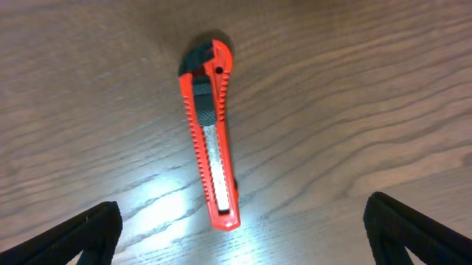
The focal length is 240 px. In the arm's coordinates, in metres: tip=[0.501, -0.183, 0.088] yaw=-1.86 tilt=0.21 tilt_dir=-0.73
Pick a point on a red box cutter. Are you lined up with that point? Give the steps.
Red box cutter: at (207, 63)
Where the gripper would land: (223, 151)
Gap right in the picture ≈ -0.011 m
Gap up in the picture ≈ 0.062 m
Picture right, in the arm's axes = (cos(yaw), sin(yaw)) = (cos(-1.86), sin(-1.86)) = (-0.285, -0.958)
Picture up, in the arm's axes = (-sin(yaw), cos(yaw)) = (0.958, -0.285)
Move = gap right × picture right + gap up × picture up = -0.011 × (-0.285, -0.958) + 0.062 × (0.958, -0.285) = (0.063, -0.007) m
New position = tip + move = (0.501, -0.183) + (0.063, -0.007) = (0.564, -0.190) m
Length of the move = √(0.063² + (-0.007)²) = 0.063 m
Lined up (within 0.02 m)? 0.063 ≥ 0.02, so no
